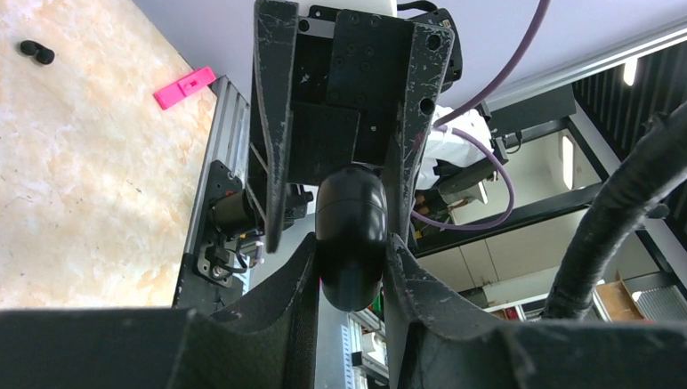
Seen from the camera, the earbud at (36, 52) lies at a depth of 39 centimeters.
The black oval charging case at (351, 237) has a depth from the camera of 12 centimeters.
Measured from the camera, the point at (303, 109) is 21 centimeters away.
